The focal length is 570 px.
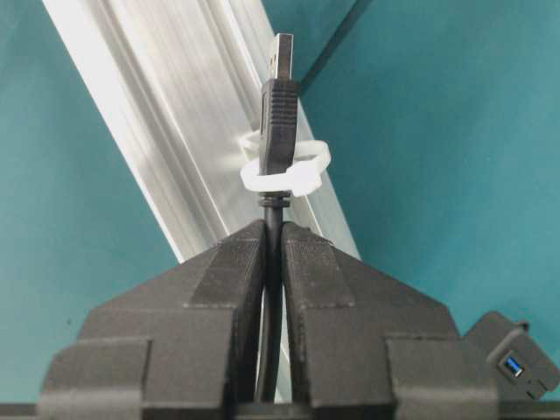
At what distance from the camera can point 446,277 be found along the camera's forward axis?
0.26 metres

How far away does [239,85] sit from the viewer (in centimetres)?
18.7

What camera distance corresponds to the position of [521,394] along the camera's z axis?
10.45 inches

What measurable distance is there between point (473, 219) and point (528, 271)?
0.04 meters

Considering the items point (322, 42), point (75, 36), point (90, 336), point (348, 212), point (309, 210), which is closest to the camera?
point (90, 336)

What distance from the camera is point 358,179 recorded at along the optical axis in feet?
0.78

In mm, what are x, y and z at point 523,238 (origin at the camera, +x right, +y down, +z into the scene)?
(117, 9, 269)

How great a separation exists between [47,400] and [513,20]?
0.23 m

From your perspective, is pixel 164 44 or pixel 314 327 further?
pixel 164 44

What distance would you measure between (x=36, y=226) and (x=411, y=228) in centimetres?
15.4

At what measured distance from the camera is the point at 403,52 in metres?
0.23

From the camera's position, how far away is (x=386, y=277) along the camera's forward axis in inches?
4.18

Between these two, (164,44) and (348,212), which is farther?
(348,212)

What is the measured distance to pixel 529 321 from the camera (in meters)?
0.28

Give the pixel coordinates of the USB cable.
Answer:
(273, 289)

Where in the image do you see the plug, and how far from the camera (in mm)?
[278, 115], 133 mm

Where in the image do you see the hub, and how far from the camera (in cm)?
(512,356), 26.0 cm

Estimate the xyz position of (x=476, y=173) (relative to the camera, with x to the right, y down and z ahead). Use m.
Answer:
(0.089, -0.020, 0.252)

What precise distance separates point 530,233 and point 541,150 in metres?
0.04

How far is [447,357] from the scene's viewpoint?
0.08 meters

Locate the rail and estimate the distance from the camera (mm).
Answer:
[157, 130], 183 mm
